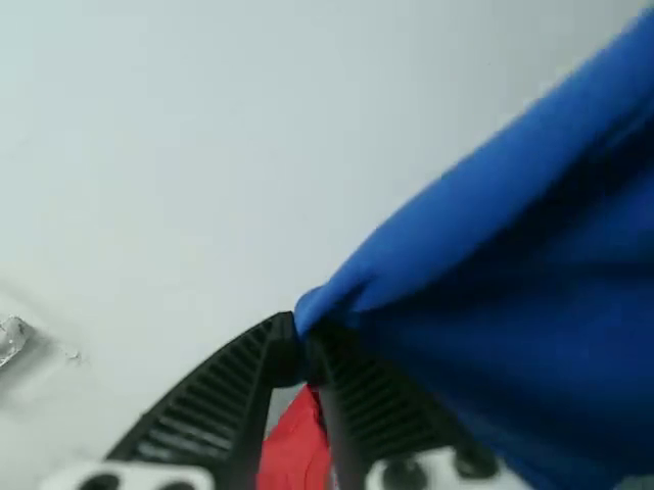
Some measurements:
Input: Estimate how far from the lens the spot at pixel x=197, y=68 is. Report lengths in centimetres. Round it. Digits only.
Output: 55
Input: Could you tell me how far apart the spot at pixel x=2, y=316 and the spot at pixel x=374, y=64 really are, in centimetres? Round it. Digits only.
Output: 60
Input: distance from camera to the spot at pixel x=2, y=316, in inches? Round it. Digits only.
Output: 25
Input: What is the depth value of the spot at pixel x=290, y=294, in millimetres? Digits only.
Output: 646
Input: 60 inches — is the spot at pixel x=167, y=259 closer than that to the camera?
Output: yes
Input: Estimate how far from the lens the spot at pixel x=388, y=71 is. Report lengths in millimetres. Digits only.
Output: 561
